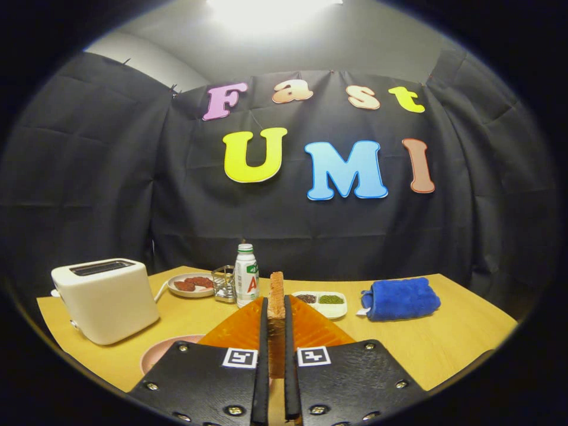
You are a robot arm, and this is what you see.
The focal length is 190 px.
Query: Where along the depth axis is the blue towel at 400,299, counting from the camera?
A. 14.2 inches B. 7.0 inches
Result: A
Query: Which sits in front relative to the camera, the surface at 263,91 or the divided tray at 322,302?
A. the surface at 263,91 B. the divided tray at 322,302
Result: B
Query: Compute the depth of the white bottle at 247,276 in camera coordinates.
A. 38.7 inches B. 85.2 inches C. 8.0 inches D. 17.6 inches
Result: D
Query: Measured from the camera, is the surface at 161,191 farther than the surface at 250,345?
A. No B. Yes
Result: B
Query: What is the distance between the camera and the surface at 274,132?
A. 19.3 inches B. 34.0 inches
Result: B
